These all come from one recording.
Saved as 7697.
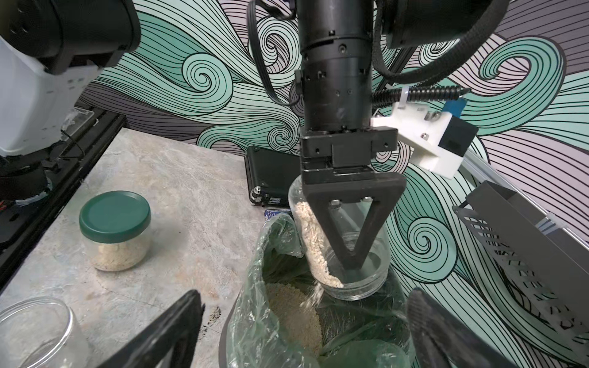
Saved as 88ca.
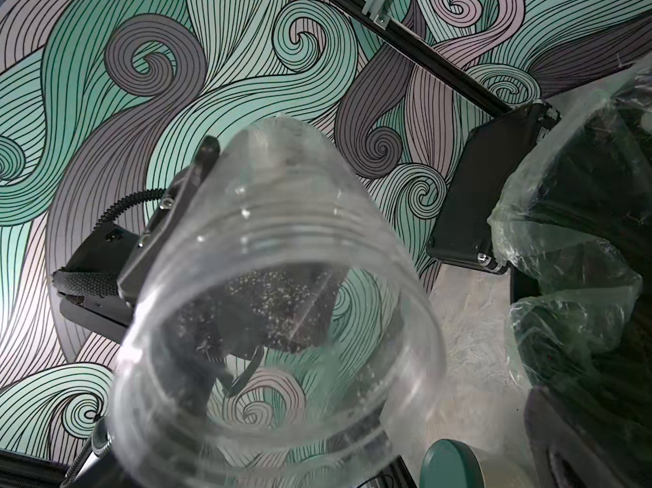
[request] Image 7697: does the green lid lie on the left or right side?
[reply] Left.
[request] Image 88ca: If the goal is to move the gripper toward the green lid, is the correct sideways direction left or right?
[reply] Right.
